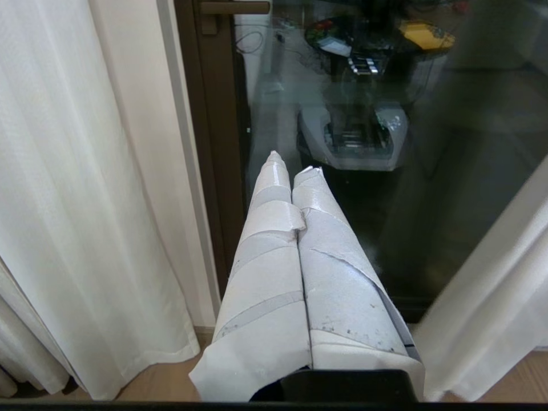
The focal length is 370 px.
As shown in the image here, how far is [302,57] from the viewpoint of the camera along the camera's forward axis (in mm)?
753

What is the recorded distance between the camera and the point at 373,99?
809mm

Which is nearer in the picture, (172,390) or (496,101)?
(496,101)

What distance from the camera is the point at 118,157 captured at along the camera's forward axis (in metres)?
0.691

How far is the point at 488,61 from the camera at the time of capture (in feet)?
2.450

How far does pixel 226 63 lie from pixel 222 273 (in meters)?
0.647

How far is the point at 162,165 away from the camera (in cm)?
79.8

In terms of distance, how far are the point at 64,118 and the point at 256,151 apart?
42.8cm

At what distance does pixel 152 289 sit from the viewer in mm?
935

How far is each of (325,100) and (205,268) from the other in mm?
553

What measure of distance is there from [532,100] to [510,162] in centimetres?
16.2

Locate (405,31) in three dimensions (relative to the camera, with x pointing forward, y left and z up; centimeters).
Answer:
(71.6, -25.1, 33.2)

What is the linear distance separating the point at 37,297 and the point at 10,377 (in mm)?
555

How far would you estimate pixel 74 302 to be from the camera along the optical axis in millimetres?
837

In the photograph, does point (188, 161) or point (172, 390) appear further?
point (172, 390)

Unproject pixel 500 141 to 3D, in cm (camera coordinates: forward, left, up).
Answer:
(86.6, -52.1, 14.6)

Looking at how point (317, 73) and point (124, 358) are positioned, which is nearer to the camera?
point (317, 73)

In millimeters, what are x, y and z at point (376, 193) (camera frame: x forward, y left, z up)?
(985, -269, 32)

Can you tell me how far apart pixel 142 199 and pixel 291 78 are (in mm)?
411

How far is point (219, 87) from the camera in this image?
2.529 feet

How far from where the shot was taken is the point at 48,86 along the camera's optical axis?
22.45 inches
